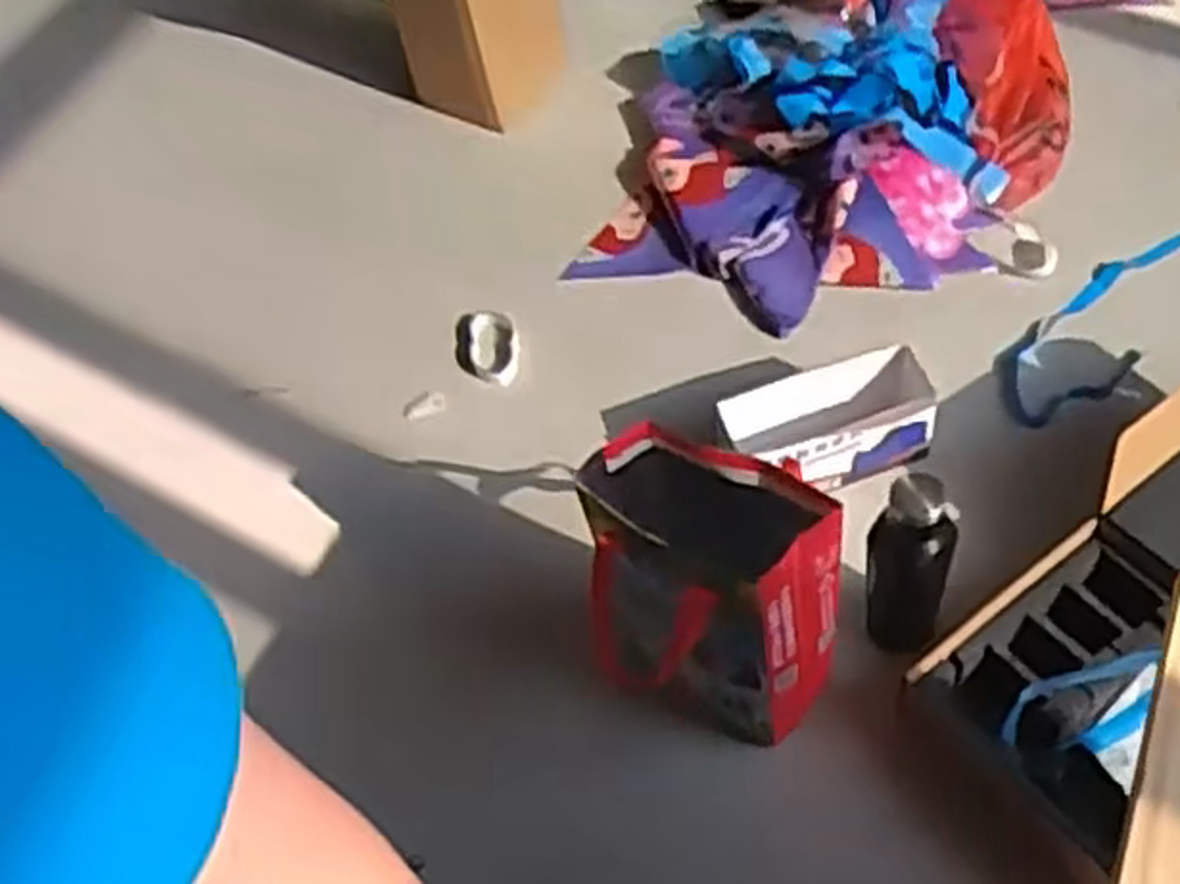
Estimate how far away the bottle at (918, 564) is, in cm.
107.0
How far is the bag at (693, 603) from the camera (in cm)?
105.7
